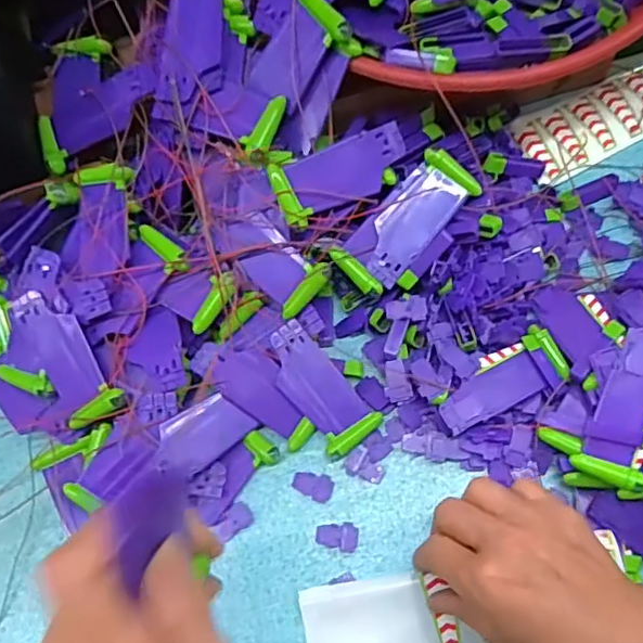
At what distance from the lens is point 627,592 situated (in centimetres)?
28.3

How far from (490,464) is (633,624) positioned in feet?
0.417

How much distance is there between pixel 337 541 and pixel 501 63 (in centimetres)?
31.7

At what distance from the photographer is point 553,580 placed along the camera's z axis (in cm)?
27.8

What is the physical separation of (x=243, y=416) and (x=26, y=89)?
0.843 ft

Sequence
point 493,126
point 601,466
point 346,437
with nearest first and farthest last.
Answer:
1. point 601,466
2. point 346,437
3. point 493,126

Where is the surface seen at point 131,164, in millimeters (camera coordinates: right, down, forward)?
(-116, -95, 410)

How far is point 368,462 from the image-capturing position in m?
0.393

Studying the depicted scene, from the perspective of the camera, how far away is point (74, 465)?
41.1 cm

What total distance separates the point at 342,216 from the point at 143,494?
24.9cm

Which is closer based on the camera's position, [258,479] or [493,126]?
[258,479]

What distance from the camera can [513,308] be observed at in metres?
0.400

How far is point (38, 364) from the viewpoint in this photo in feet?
1.345

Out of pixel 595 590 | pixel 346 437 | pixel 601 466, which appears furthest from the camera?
pixel 346 437

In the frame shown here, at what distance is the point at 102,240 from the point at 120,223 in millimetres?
15

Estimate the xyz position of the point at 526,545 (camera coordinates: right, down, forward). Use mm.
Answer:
(106, 116, 294)

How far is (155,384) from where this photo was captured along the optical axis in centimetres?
39.7

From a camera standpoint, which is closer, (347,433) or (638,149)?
(347,433)

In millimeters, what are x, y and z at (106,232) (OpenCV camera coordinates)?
(-131, -52, 406)

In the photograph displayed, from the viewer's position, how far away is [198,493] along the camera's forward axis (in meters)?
0.387

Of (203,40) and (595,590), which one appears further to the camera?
(203,40)

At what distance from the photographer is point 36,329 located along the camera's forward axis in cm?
40.5

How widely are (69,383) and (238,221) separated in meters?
0.148
